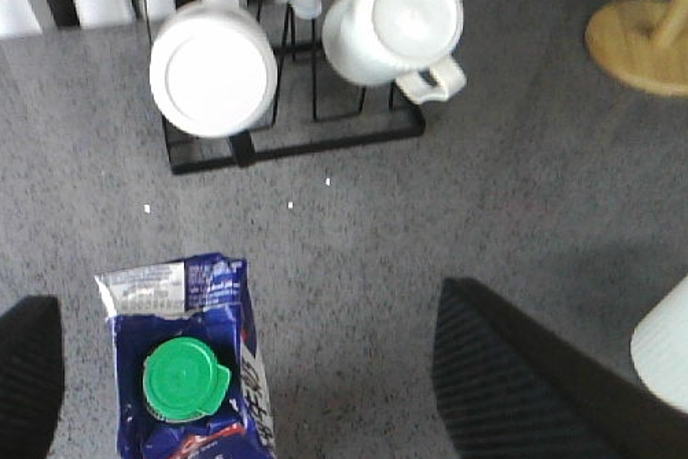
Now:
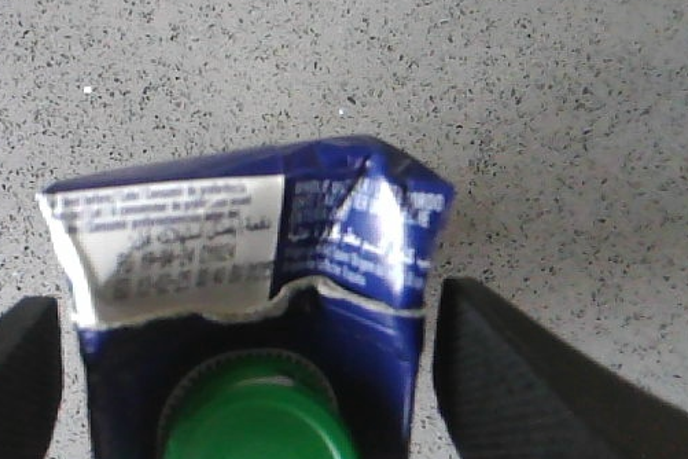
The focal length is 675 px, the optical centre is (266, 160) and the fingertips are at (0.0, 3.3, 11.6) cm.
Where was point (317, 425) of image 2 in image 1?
[200, 348]
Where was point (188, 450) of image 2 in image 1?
[152, 364]
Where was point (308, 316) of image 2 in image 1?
[200, 323]
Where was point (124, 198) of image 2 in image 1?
[125, 273]
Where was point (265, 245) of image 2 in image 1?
[180, 292]
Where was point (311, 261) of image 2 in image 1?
[200, 302]
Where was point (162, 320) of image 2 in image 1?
[139, 315]
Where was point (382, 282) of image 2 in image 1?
[223, 297]
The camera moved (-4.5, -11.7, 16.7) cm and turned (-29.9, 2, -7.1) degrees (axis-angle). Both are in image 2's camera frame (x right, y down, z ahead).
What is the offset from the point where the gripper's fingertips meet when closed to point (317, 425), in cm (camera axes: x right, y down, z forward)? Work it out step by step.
In image 1: (200, 348)
Lens distortion: small
Corrected for the turn = (200, 348) rotated by (29.9, -2, 7.1) degrees = (175, -23)
Parallax in y = -23 - 425 = -448 px
Pixels from centre = -23 - 160 = -183 px
Depth = (focal length * move down - pixels from centre * move ahead) / parallax = (675 * (-11.7) - (-183) * 16.7) / (-448) = (-7897.5 - (-3056.1)) / (-448) = -4841.4 / (-448) = 10.8 cm
Right of the camera = (x - centre x) * depth / focal length = (317 - 266) * 10.8 / 675 = 0.8 cm
Down from the camera = (y - centre y) * depth / focal length = (425 - 160) * 10.8 / 675 = 4.2 cm
Offset = (right, down, depth) - fingertips = (0.8, 4.2, 10.8) - (0.0, 3.3, 11.6) = (0.8, 0.9, -0.8) cm
Between the fingers? yes
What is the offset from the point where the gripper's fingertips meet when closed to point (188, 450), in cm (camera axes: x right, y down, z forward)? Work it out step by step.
In image 1: (152, 364)
Lens distortion: small
Corrected for the turn = (152, 364) rotated by (29.9, -2, 7.1) degrees = (127, -13)
Parallax in y = -13 - 450 = -463 px
Pixels from centre = -13 - 160 = -173 px
Depth = (focal length * move down - pixels from centre * move ahead) / parallax = (675 * (-11.7) - (-173) * 16.7) / (-463) = (-7897.5 - (-2889.1)) / (-463) = -5008.4 / (-463) = 10.8 cm
Right of the camera = (x - centre x) * depth / focal length = (188 - 266) * 10.8 / 675 = -1.2 cm
Down from the camera = (y - centre y) * depth / focal length = (450 - 160) * 10.8 / 675 = 4.6 cm
Offset = (right, down, depth) - fingertips = (-1.2, 4.6, 10.8) - (0.0, 3.3, 11.6) = (-1.2, 1.3, -0.8) cm
Between the fingers? yes
